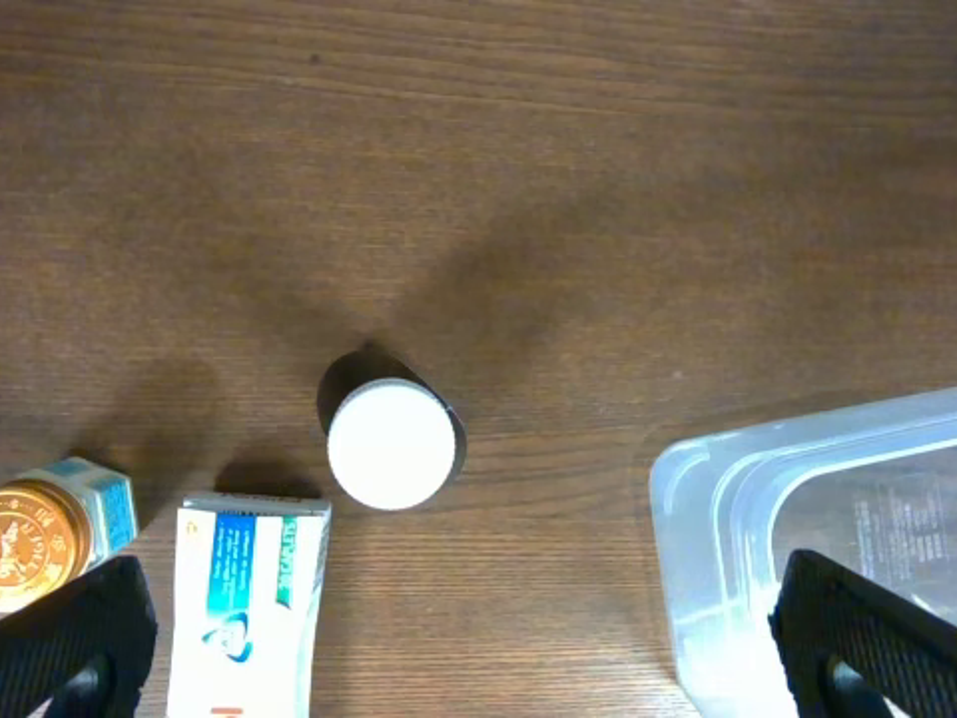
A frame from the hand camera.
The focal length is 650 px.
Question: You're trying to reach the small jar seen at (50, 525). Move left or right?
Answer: Going by the photo, left.

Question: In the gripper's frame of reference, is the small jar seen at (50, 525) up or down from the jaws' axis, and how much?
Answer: It's 2.4in down in the gripper's frame.

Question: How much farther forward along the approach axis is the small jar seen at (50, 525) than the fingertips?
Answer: About 3.3in.

